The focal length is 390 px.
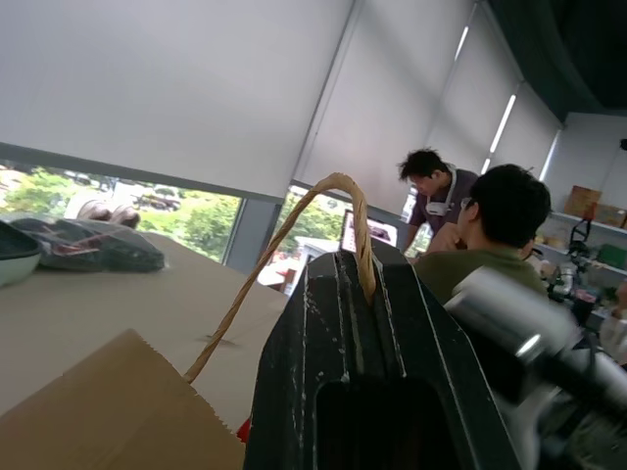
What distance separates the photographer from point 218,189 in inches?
49.09

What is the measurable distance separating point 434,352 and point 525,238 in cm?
108.4

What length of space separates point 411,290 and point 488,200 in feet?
3.412

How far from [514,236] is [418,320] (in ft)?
3.472

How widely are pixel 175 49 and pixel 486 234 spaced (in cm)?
91.9

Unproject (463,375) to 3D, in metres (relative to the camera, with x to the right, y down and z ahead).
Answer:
(0.023, 0.021, 0.059)

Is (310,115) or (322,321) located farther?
(310,115)

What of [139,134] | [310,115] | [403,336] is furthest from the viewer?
[310,115]

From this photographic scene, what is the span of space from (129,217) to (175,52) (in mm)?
501

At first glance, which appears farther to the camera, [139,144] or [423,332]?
[139,144]

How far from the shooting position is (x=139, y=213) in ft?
4.084

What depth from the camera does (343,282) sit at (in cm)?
7.3

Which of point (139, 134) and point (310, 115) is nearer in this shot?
point (139, 134)

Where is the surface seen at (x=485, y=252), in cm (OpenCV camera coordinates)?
(44.2, 4.4, 100.0)

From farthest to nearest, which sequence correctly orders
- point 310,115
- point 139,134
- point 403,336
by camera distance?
point 310,115, point 139,134, point 403,336

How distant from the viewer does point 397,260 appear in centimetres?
7.7

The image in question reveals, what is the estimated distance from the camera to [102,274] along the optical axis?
1.945 feet

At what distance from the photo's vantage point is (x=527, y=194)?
3.214 ft

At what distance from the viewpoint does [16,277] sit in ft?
1.501

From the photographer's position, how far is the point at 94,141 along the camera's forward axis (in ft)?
2.838

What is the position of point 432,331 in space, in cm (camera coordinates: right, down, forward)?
(1.9, 1.6, 6.3)

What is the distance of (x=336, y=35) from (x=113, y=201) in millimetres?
999

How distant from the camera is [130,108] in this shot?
0.907m
